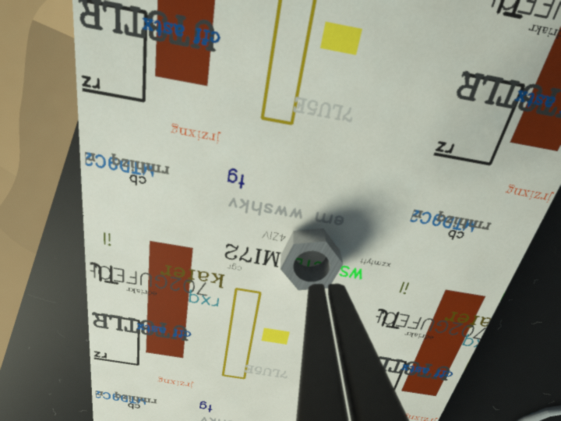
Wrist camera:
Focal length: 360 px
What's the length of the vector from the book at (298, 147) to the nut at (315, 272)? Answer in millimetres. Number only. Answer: 47
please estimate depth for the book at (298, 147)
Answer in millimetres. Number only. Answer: 121
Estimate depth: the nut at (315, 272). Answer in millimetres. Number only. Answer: 135
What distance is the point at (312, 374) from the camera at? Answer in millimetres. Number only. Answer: 71
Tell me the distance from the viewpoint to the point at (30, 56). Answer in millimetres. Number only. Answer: 130
